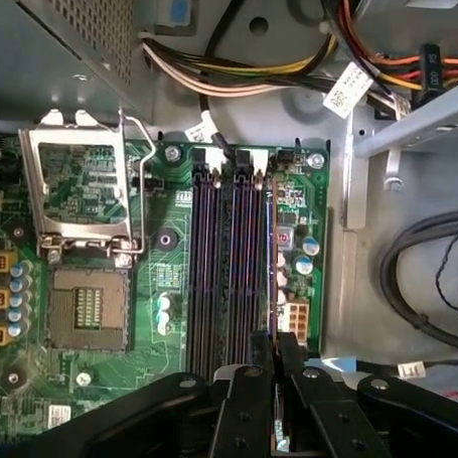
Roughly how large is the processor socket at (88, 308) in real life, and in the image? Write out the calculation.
Real size ≈ 4.0 cm
Edges: (48, 307), (129, 310)
Apparent size = sqrt((129 - 48)^2 + (310 - 307)^2) = 81 px
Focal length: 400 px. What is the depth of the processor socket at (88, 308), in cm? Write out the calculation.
Distance = focal length * real size / apparent size = 400 * 4.0 / 81 = 19.8 cm
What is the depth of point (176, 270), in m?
0.20
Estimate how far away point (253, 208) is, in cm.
19.6
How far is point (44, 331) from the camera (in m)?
0.20
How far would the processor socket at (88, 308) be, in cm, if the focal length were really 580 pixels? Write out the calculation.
Distance = focal length * real size / apparent size = 580 * 4.0 / 81 = 28.6 cm
